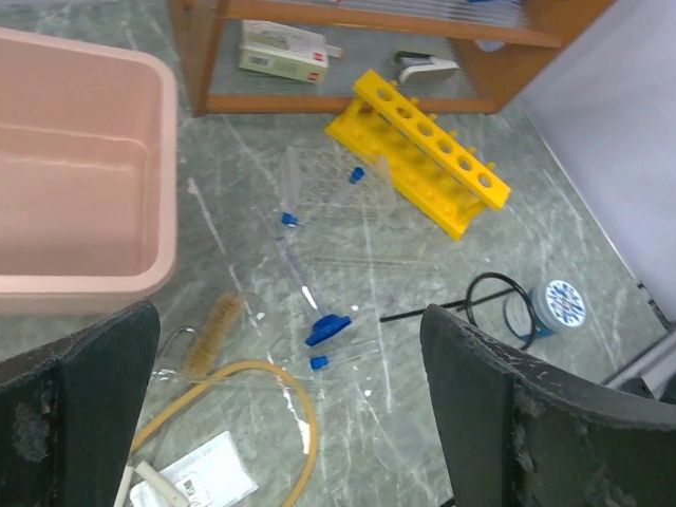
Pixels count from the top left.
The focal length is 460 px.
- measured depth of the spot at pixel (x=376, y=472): 46.2 cm.
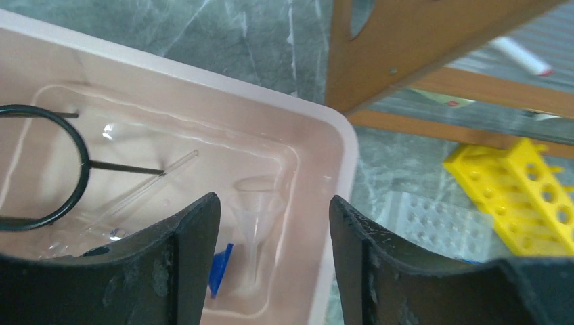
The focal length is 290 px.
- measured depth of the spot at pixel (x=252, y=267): 33.6 cm.
